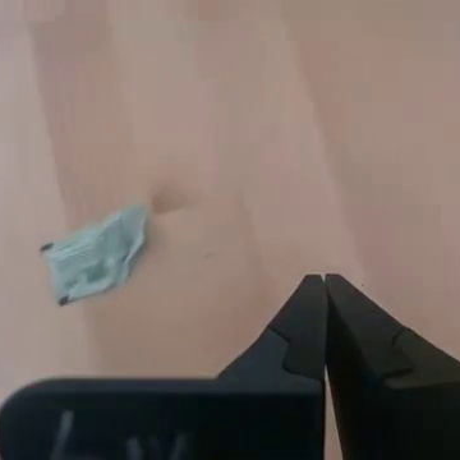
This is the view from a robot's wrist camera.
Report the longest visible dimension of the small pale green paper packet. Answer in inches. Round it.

2

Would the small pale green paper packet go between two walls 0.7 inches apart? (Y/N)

N

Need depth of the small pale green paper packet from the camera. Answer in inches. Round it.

9

